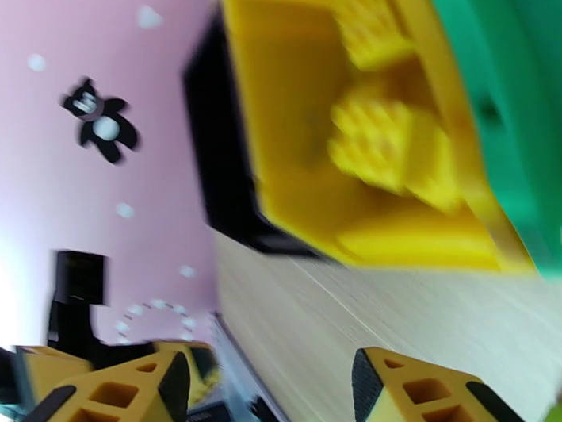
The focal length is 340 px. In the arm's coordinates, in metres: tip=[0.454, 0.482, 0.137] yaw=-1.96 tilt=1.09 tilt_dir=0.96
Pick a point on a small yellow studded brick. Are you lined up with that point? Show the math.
Small yellow studded brick: pixel (375, 43)
Going straight down, the gripper lands at: (478, 263)
Gap right in the picture ~ -0.044 m
Gap up in the picture ~ 0.104 m
Picture right, in the arm's axes = (cos(yaw), sin(yaw)) = (cos(-1.96), sin(-1.96)) = (-0.379, -0.925)
Picture up, in the arm's axes = (-sin(yaw), cos(yaw)) = (0.925, -0.379)
Move = gap right * picture right + gap up * picture up = -0.044 * (-0.379, -0.925) + 0.104 * (0.925, -0.379) = (0.113, 0.001) m
Goal = tip + move = (0.454, 0.482) + (0.113, 0.001) = (0.567, 0.483) m
Distance to move = sqrt(0.113**2 + 0.001**2) = 0.113 m
Lined up (within 0.02 m)? 0.113 >= 0.02, so no
